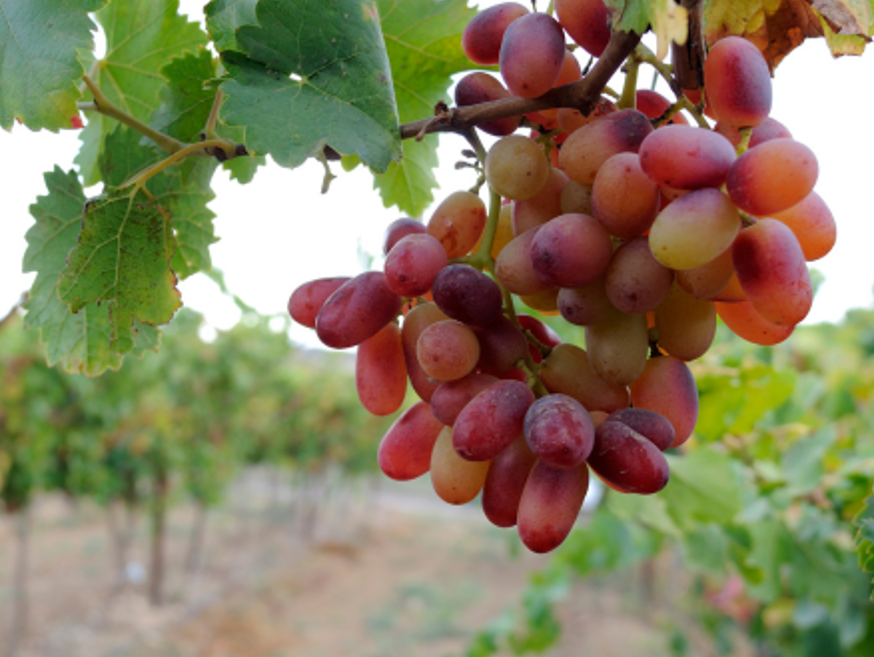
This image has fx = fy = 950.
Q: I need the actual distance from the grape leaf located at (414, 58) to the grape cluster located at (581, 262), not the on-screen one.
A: 125 mm
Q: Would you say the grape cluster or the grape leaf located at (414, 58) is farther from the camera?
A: The grape leaf
